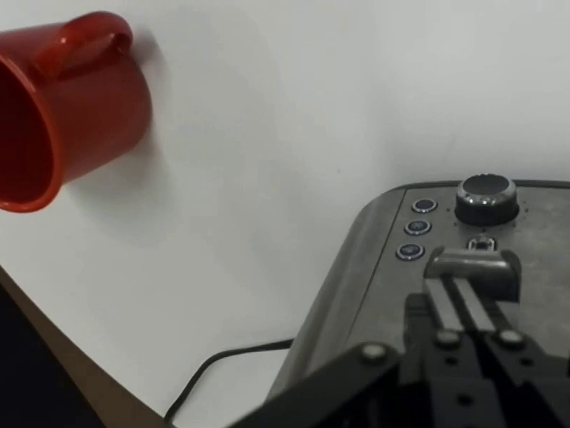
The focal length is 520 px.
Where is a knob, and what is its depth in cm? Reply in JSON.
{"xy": [486, 203], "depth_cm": 22.4}
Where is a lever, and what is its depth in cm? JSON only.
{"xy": [488, 262], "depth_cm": 18.3}
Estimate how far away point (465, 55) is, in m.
0.254
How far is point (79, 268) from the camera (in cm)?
42.3
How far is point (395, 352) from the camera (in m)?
0.122
